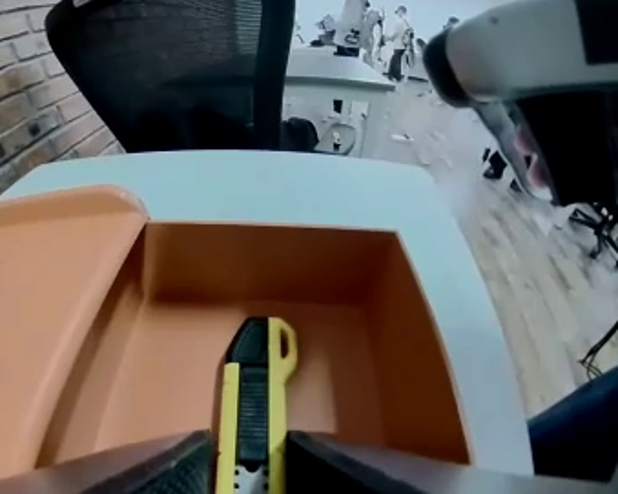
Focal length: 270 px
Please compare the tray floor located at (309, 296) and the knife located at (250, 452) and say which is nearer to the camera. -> the knife
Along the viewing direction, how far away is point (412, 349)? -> about 4.3 inches
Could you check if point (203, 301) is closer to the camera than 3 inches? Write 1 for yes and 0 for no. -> 0
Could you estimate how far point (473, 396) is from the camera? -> about 5.2 inches
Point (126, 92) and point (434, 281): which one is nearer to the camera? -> point (434, 281)
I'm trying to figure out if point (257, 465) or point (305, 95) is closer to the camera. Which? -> point (257, 465)
